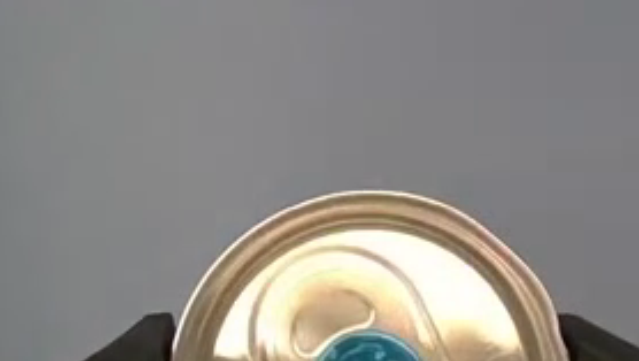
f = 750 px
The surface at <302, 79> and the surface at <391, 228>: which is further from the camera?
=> surface at <302, 79>
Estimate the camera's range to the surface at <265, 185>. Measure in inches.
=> 11.6
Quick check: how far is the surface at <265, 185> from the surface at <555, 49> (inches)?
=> 4.7
